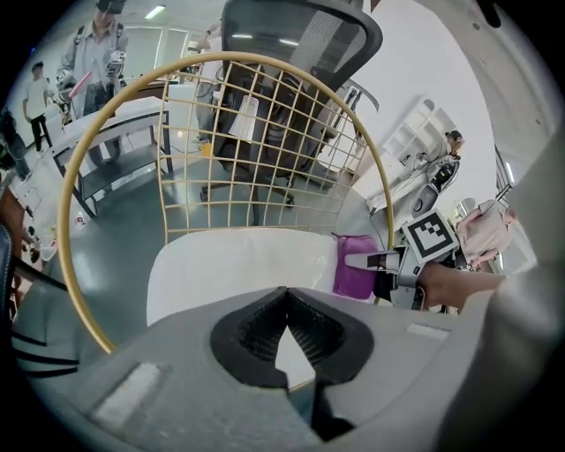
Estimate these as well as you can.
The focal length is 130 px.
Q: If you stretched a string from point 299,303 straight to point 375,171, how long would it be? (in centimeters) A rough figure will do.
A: 209 centimeters.
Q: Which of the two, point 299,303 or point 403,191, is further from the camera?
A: Point 403,191.
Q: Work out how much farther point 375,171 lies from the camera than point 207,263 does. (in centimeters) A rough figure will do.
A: 138 centimeters.
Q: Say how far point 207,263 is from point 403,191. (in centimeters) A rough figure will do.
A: 192 centimeters.
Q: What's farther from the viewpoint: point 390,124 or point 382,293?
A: Point 390,124.
